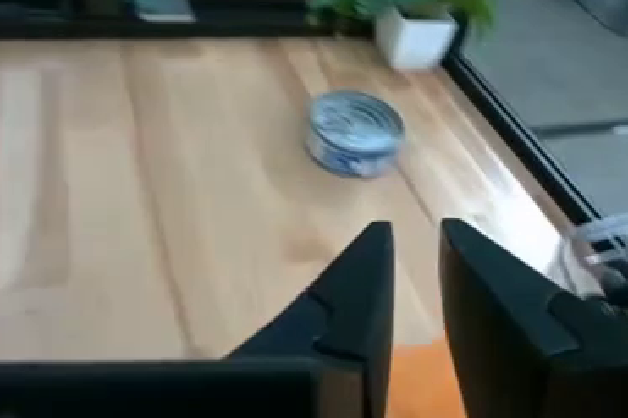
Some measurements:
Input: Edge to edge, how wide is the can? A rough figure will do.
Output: 81 millimeters
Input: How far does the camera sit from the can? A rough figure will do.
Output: 485 millimeters
